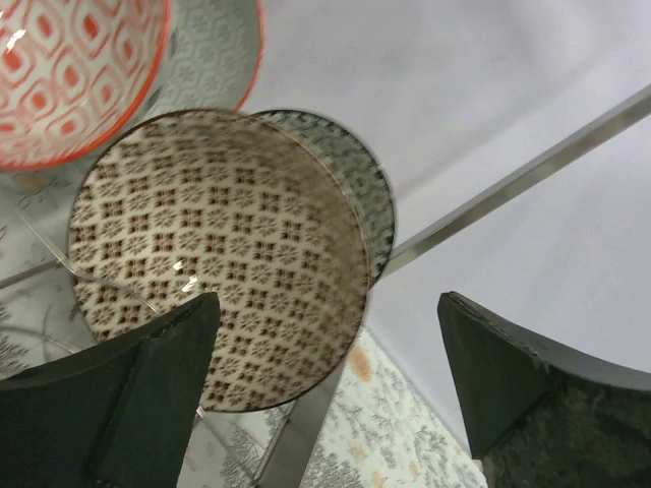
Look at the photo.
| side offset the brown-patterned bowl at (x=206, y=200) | 0.055 m left. |
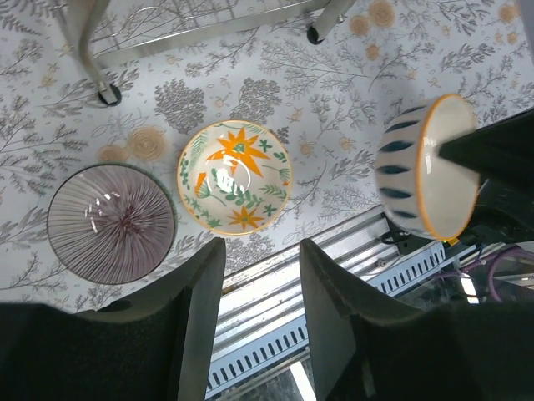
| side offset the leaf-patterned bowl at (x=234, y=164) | 0.036 m left. |
